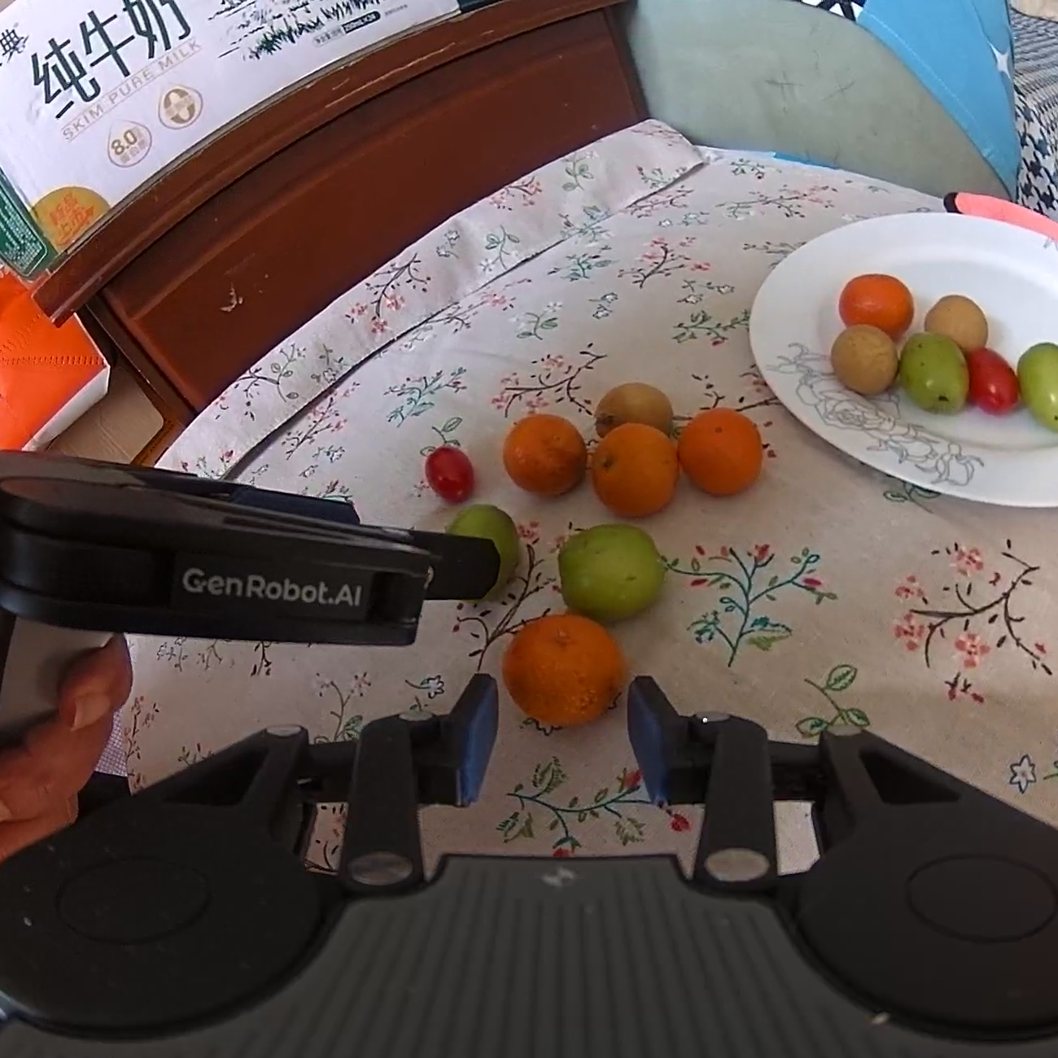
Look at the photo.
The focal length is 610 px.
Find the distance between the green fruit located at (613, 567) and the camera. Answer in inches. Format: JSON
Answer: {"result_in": 7.2}
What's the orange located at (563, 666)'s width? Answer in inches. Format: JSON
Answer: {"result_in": 1.3}
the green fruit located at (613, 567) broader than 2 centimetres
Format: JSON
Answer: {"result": true}
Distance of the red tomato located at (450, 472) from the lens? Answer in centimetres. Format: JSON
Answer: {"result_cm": 25.1}
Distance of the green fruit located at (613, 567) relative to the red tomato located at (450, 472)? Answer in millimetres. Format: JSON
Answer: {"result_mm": 99}
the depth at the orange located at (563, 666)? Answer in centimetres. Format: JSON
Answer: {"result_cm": 14.8}
